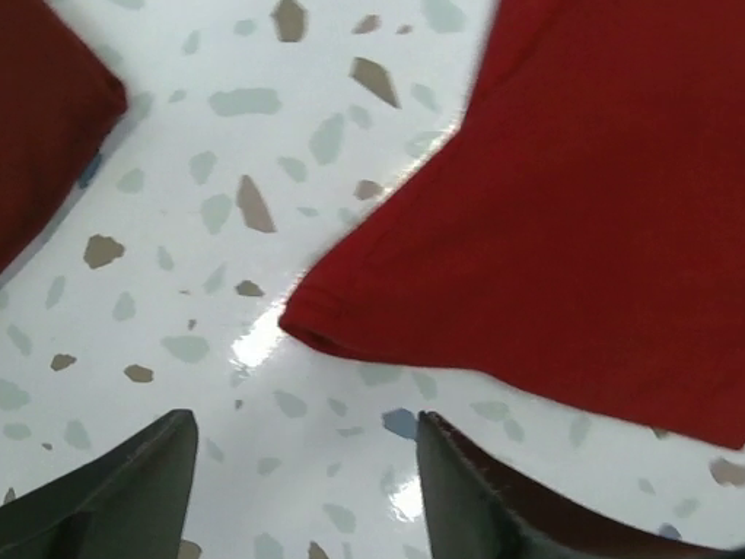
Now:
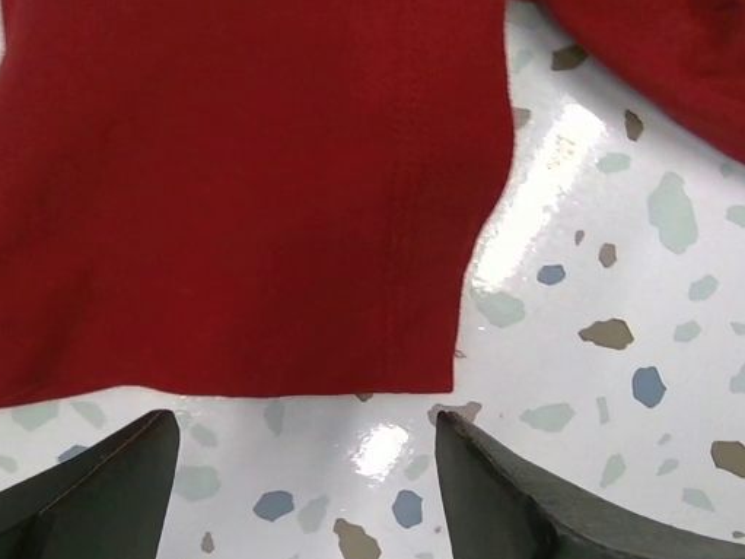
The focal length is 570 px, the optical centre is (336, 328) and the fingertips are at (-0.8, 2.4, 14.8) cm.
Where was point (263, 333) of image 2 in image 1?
[610, 357]
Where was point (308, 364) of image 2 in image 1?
[633, 393]
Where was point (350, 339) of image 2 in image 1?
[675, 382]
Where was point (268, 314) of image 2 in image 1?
[621, 343]
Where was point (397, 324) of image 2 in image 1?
[718, 381]
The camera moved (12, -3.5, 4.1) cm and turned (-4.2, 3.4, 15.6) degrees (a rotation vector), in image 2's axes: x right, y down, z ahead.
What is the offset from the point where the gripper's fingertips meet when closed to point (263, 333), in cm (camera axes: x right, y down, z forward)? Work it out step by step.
In image 1: (610, 357)
Lens distortion: small
Corrected for the turn = (610, 357) rotated by (4.2, -3.4, -15.6) degrees = (563, 247)
Shift in x = 563 − 263 = 300 px
Pixels from centre = 563 − 336 = 227 px
Depth = (focal length × move right − pixels from centre × move ahead) / shift = (570 × 12 − 227 × 4.1) / 300 = (6840 − 930.7) / 300 = 5909.3 / 300 = 19.7 cm
Right of the camera = (x − centre x) × depth / focal length = (263 − 336) × 19.7 / 570 = -2.5 cm
Down from the camera = (y − centre y) × depth / focal length = (333 − 328) × 19.7 / 570 = 0.2 cm
From the fingertips = (right, down, depth) − fingertips = (-2.5, 0.2, 19.7) − (-0.8, 2.4, 14.8) = (-1.7, -2.2, 4.9) cm
If I closed now, would that point be between the fingertips? no
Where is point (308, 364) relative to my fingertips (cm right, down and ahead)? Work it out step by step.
In image 1: (633, 393)
Lens distortion: small
Corrected for the turn = (633, 393) rotated by (4.2, -3.4, -15.6) degrees = (592, 275)
Shift in x = 592 − 308 = 284 px
Pixels from centre = 592 − 336 = 256 px
Depth = (focal length × move right − pixels from centre × move ahead) / shift = (570 × 12 − 256 × 4.1) / 284 = (6840 − 1049.6) / 284 = 5790.4 / 284 = 20.4 cm
Right of the camera = (x − centre x) × depth / focal length = (308 − 336) × 20.4 / 570 = -1.0 cm
Down from the camera = (y − centre y) × depth / focal length = (364 − 328) × 20.4 / 570 = 1.3 cm
From the fingertips = (right, down, depth) − fingertips = (-1.0, 1.3, 20.4) − (-0.8, 2.4, 14.8) = (-0.2, -1.1, 5.6) cm
If I closed now, would that point be between the fingertips? no
